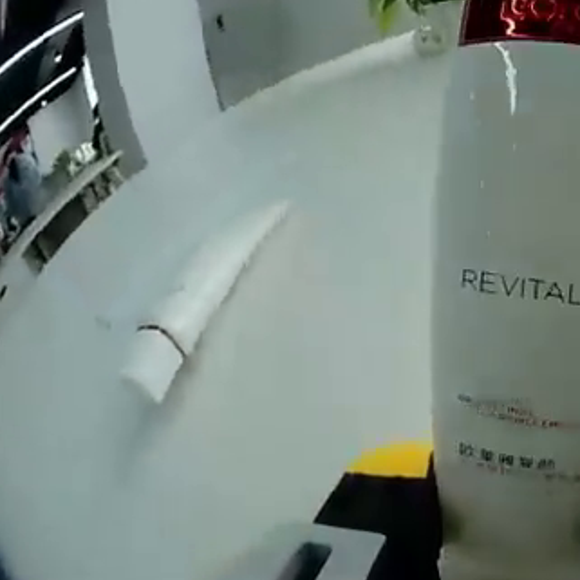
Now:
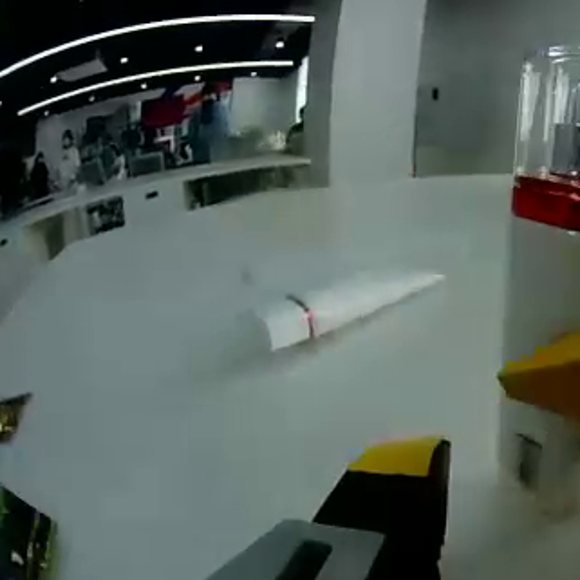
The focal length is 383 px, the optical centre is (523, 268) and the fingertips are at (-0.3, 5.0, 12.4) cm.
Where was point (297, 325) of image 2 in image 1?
[167, 357]
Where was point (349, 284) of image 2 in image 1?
[198, 271]
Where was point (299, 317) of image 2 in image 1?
[163, 346]
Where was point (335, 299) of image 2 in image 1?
[189, 298]
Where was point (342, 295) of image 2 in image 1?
[195, 290]
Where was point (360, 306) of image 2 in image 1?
[215, 288]
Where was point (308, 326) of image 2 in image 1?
[176, 349]
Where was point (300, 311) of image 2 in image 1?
[161, 337]
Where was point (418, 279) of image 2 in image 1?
[263, 221]
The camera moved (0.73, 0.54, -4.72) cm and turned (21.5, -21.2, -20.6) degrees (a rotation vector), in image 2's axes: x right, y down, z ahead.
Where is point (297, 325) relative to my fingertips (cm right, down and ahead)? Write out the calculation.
Match in image 1: (167, 357)
Lens distortion: too large to triangulate
Depth ≈ 22.1 cm
Right of the camera ≈ -15.0 cm
Down from the camera ≈ 3.8 cm
Offset = (right, down, depth) − fingertips = (-15.0, 3.8, 22.1) − (-0.3, 5.0, 12.4) = (-14.7, -1.2, 9.7) cm
Between the fingers? no
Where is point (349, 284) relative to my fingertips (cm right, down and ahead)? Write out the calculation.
Match in image 1: (198, 271)
Lens distortion: too large to triangulate
Depth ≈ 28.5 cm
Right of the camera ≈ -14.0 cm
Down from the camera ≈ 1.3 cm
Offset = (right, down, depth) − fingertips = (-14.0, 1.3, 28.5) − (-0.3, 5.0, 12.4) = (-13.7, -3.7, 16.1) cm
Between the fingers? no
